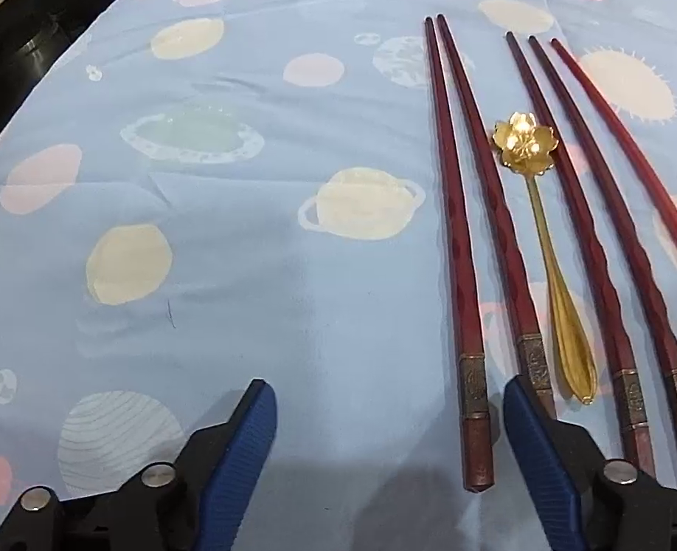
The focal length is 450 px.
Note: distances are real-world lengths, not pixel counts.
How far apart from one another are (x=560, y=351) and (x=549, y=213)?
0.186 feet

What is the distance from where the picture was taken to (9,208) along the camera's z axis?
0.172 m

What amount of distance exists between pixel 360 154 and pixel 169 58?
0.134 meters

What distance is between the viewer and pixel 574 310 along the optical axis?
0.136 metres

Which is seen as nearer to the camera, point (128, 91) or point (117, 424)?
point (117, 424)

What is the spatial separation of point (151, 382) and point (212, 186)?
78mm

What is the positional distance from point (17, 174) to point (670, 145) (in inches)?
13.02

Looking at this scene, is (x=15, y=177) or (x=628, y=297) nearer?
(x=628, y=297)

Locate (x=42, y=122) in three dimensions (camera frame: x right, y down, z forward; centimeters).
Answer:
(-16.7, -8.2, 20.2)

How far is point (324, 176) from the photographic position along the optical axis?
17.0cm

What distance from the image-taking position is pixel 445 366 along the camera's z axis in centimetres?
13.1

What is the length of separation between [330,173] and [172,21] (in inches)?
7.05

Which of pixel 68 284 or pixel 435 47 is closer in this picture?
pixel 68 284

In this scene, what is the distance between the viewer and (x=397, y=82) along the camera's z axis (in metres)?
0.199

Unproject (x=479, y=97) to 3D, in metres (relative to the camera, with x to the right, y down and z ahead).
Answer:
(0.065, -0.084, 0.194)

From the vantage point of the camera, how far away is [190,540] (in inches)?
2.55

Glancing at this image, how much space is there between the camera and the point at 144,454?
120 millimetres

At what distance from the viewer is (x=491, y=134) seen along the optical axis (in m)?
0.180

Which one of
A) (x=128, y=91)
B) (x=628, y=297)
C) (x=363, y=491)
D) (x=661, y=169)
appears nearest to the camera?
(x=363, y=491)

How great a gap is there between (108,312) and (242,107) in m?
0.107

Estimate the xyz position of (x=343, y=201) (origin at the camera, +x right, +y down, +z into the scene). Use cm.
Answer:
(0.2, -2.7, 16.4)

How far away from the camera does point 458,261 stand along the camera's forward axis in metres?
0.147

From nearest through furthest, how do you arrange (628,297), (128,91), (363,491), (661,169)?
(363,491) < (628,297) < (661,169) < (128,91)
